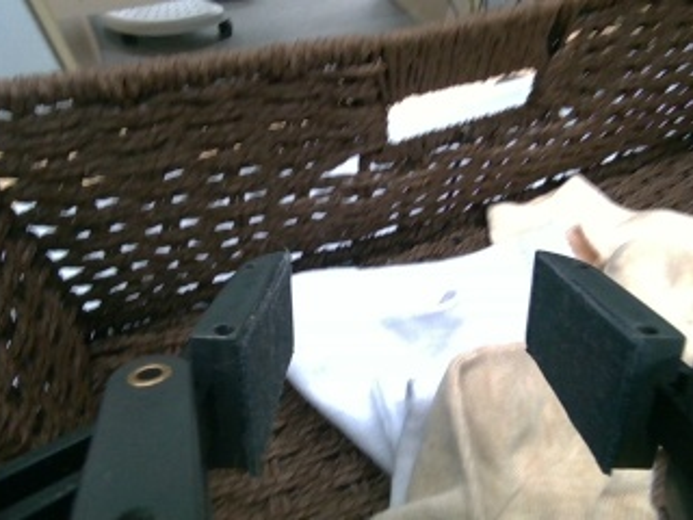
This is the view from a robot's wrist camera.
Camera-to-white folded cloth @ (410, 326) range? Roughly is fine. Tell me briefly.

Close to 176mm.

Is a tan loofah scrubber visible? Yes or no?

no

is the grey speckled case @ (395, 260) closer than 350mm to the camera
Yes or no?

No grey speckled case in view, so I can't say.

